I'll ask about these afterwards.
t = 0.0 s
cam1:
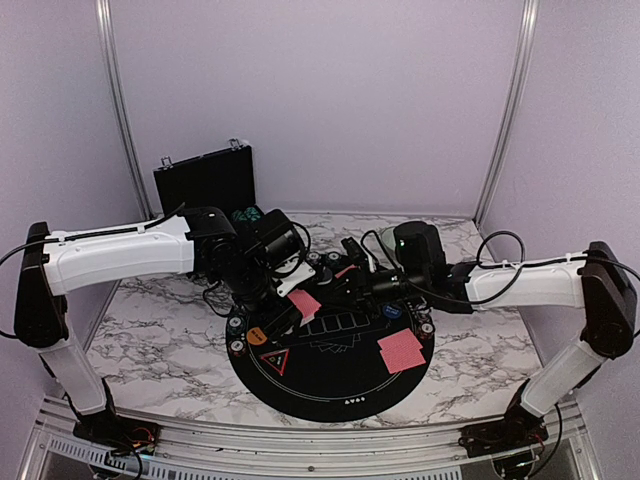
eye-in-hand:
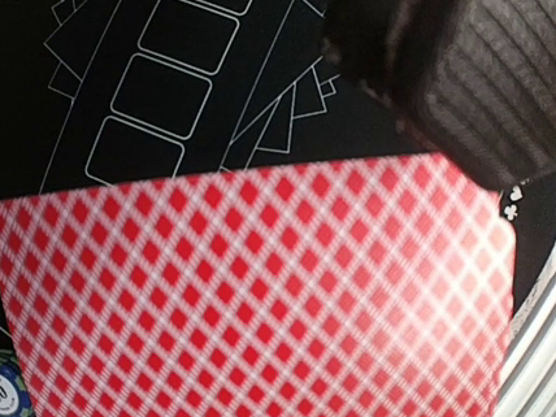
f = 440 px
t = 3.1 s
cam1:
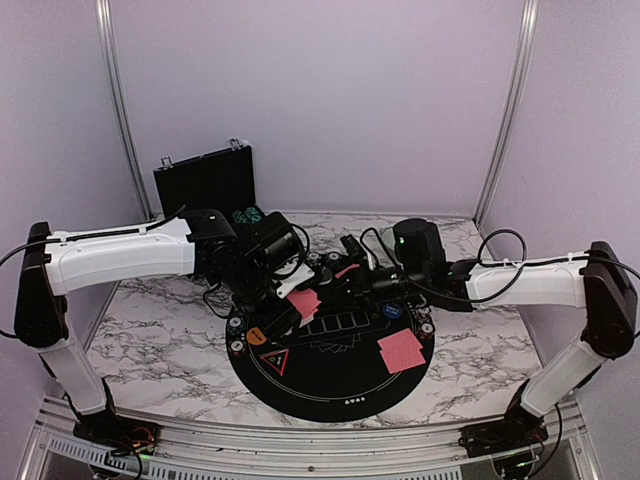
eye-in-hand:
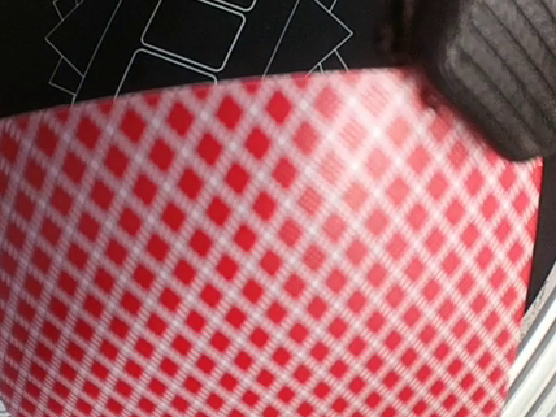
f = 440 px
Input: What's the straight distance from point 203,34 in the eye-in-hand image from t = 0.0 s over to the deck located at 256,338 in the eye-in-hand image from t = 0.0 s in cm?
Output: 19.8 cm.
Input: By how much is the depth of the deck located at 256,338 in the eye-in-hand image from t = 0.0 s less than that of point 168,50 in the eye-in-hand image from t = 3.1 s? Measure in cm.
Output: 15.9 cm.
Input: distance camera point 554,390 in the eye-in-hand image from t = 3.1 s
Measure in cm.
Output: 23.9 cm.
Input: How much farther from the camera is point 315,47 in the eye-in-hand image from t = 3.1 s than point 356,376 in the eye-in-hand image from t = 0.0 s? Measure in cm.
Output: 16.2 cm.
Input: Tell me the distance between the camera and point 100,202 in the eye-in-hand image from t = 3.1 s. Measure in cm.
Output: 3.8 cm.
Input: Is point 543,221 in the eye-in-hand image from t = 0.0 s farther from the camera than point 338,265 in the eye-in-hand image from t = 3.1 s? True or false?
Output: True.
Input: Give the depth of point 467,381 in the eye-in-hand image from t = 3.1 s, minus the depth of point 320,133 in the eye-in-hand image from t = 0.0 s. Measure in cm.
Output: -17.2 cm.
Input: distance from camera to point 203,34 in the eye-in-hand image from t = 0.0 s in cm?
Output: 21.2 cm.
